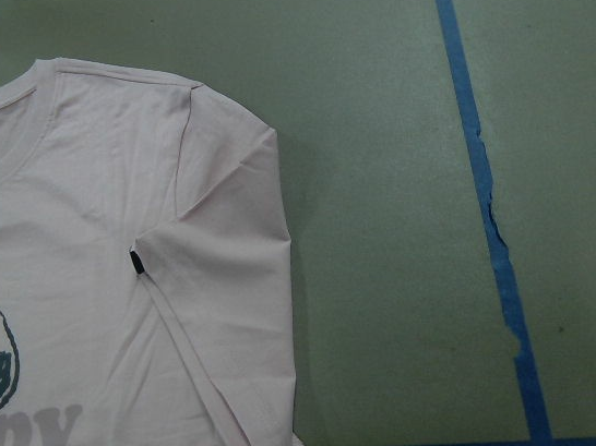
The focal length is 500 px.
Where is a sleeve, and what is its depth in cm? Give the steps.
Pixel: (214, 265)
Edge pixels: (206, 88), (218, 430)
Apparent size = √((218 - 206)² + (430 - 88)²) = 342 px
True size ≈ 22.9 cm
Distance = focal length × true size / apparent size = 500 × 22.9 / 342 = 33.5 cm
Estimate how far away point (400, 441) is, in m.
0.27
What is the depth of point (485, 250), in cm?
28.6
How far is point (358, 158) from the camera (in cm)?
32.3
